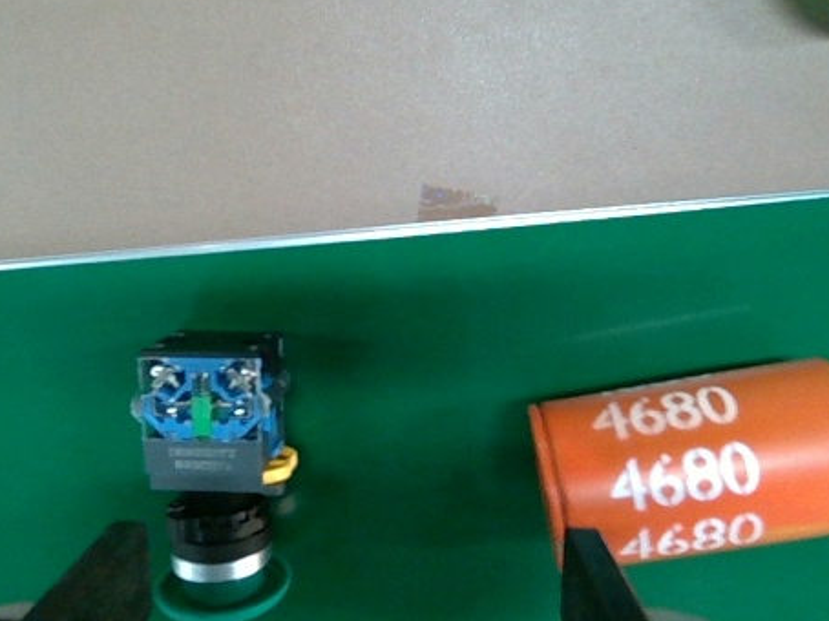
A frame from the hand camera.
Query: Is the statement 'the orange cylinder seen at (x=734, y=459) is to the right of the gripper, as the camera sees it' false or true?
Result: True
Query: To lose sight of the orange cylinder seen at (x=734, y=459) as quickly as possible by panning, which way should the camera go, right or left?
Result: Left
